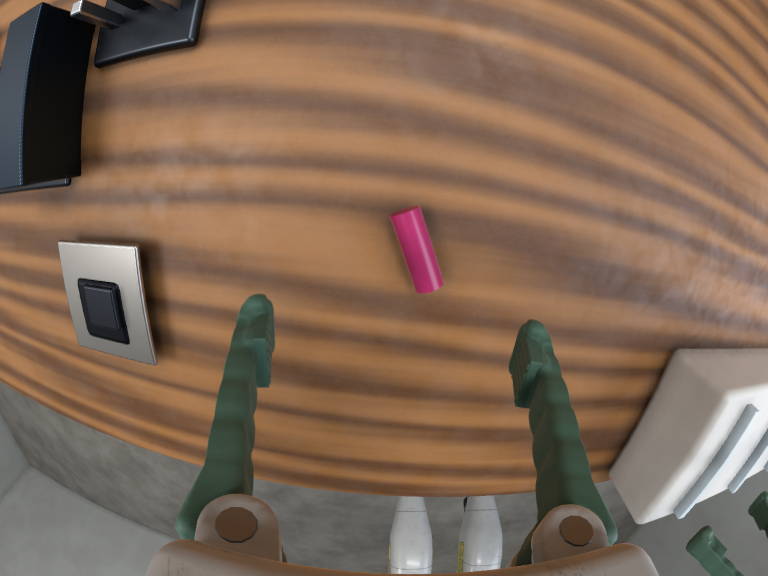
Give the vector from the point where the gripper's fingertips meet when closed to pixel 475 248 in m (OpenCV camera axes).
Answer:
(0.076, -0.060, 0.127)

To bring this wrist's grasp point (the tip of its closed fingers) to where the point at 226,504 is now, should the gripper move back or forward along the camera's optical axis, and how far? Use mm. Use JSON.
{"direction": "back", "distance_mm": 115}

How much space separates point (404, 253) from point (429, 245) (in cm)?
2.2

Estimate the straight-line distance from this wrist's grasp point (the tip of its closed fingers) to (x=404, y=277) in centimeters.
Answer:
14.1

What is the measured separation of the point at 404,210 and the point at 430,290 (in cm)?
7.0

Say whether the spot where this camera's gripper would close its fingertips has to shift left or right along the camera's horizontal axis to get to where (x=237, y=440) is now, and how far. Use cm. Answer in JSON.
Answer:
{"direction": "left", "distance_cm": 4.7}

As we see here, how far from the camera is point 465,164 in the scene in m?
0.276

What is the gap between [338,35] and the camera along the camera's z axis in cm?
23.7

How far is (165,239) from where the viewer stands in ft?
0.979

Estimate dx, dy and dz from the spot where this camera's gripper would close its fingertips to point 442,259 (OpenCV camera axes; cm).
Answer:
(4.6, -5.0, 13.0)

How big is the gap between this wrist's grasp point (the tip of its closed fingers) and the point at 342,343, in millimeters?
170

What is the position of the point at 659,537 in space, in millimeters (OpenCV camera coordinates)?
(2351, 2129, 1710)

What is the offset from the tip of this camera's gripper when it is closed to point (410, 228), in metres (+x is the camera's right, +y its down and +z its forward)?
(0.014, -0.072, 0.095)

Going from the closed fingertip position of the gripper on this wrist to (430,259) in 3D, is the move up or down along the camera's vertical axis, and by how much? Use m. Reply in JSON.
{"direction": "up", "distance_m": 0.048}

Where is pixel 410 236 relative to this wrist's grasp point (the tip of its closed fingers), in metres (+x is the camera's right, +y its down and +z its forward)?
(0.015, -0.065, 0.097)

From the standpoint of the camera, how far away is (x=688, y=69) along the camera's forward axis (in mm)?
223

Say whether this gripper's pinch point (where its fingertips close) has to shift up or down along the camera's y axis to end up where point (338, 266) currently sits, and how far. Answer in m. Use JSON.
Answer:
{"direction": "up", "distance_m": 0.044}

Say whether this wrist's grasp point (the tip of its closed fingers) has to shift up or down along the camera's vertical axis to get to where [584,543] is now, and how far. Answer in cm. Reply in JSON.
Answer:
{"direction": "down", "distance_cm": 3.3}

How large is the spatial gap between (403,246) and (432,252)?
0.025 meters

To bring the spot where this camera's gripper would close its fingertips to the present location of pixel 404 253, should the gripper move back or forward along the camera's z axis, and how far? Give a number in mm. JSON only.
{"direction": "forward", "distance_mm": 109}
